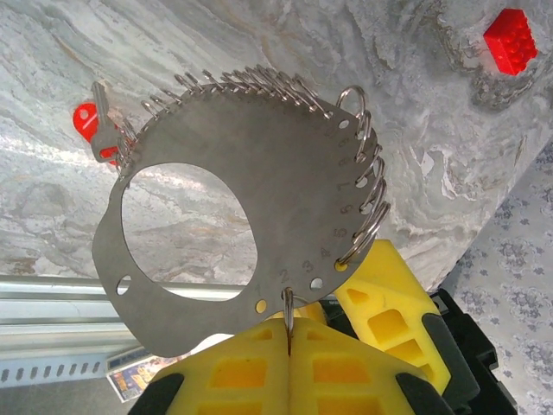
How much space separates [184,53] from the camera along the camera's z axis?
0.236 metres

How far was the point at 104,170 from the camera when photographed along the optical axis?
25.5 centimetres

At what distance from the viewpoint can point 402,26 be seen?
0.299m

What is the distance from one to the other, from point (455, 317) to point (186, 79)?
22.7 centimetres

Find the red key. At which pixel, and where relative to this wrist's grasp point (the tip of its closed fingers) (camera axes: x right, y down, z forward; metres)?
[87,121], offset (-0.133, -0.094, 0.137)

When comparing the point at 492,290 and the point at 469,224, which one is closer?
the point at 469,224

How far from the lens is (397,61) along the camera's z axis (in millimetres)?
316

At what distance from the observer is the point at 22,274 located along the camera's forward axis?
0.270 metres

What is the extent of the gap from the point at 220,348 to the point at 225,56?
0.228 meters

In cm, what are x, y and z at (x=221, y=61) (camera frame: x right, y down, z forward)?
(-4.4, -10.8, 25.0)

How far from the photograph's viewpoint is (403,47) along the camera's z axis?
31.0 centimetres

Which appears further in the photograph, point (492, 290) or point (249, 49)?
point (492, 290)

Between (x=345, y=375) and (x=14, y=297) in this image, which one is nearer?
(x=345, y=375)

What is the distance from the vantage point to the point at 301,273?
4.80 inches

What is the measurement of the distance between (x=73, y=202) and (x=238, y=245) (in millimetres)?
155

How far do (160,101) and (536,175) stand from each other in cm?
63.9

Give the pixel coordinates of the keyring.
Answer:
(289, 304)

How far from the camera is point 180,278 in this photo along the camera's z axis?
34.2 centimetres

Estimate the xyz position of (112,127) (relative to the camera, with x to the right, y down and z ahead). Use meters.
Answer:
(-0.118, -0.057, 0.238)
